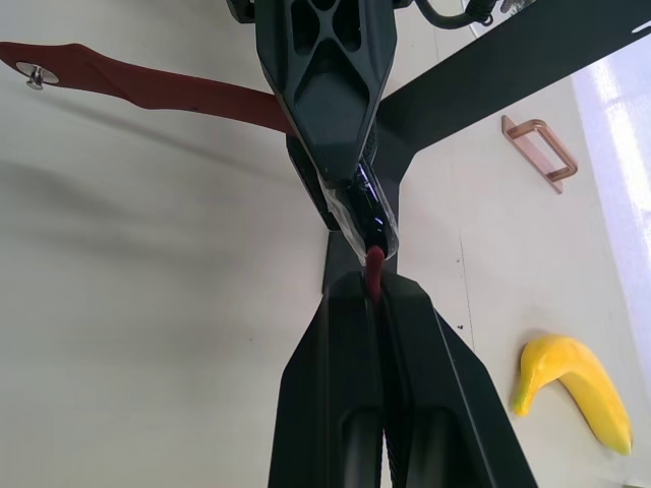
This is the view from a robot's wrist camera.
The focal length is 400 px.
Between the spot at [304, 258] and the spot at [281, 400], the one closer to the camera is the spot at [281, 400].
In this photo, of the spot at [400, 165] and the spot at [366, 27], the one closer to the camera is the spot at [366, 27].
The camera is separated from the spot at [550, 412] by 12.9 inches.
